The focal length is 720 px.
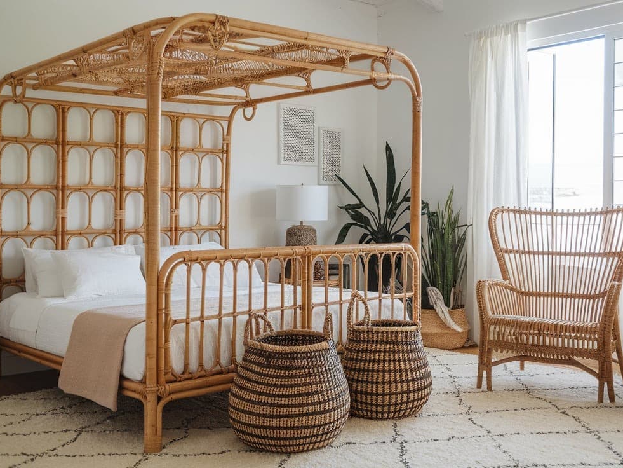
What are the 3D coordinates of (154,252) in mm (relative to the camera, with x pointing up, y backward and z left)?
(-77, -2990, 646)

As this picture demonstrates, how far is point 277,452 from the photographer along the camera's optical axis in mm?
2999

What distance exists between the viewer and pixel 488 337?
4017mm

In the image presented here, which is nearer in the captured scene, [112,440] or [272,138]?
[112,440]

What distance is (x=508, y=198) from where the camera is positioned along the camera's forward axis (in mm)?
5168

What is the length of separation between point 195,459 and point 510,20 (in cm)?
389

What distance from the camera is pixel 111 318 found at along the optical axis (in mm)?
3344

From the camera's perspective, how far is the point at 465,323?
17.6ft

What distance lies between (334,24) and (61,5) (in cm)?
228

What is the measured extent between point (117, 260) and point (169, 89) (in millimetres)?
1157

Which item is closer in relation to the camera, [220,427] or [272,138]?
[220,427]

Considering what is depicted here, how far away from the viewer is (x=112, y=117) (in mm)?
4801

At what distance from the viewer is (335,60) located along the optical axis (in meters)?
3.66

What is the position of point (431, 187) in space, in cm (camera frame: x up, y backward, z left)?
(38, -590, -99)

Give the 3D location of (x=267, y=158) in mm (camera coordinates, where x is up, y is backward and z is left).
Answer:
(597, -5667, 343)

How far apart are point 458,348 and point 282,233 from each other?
1.64m

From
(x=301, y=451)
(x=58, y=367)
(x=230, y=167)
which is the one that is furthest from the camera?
(x=230, y=167)

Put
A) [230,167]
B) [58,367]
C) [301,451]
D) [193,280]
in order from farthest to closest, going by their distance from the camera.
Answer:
[230,167] > [193,280] > [58,367] > [301,451]

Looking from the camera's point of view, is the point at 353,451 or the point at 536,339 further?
the point at 536,339

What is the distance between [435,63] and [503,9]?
75cm

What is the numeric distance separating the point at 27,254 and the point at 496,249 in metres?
2.84

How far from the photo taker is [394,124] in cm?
623

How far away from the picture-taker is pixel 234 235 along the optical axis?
5510mm
